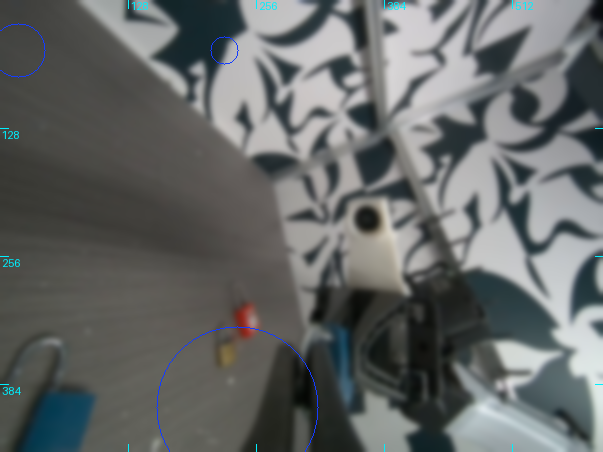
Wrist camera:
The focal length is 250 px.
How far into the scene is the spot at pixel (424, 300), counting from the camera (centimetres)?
The z-distance from the camera to the spot at pixel (424, 300) is 20.4cm.
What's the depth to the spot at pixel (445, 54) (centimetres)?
In this image, the depth of the spot at pixel (445, 54) is roughly 63.9cm.
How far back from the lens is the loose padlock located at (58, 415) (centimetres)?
Measured from the camera, the loose padlock located at (58, 415) is 19.5cm away.
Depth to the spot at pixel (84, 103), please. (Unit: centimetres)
The distance from the camera to the spot at pixel (84, 103) is 29.9cm.
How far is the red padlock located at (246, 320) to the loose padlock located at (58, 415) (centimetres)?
As the crow flies, the red padlock located at (246, 320) to the loose padlock located at (58, 415) is 27.3cm.
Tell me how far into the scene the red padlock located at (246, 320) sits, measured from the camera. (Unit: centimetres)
Measured from the camera, the red padlock located at (246, 320) is 45.3cm away.
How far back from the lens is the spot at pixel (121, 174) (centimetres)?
In this image, the depth of the spot at pixel (121, 174) is roughly 32.0cm.
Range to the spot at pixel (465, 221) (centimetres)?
Along the camera's viewing axis, the spot at pixel (465, 221) is 73.1cm out.
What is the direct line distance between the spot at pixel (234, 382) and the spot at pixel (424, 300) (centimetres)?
The segment joining the spot at pixel (234, 382) and the spot at pixel (424, 300) has a length of 33.3cm.
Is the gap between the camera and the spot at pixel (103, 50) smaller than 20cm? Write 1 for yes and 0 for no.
0
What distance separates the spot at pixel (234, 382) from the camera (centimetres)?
The depth at the spot at pixel (234, 382) is 40.3cm.
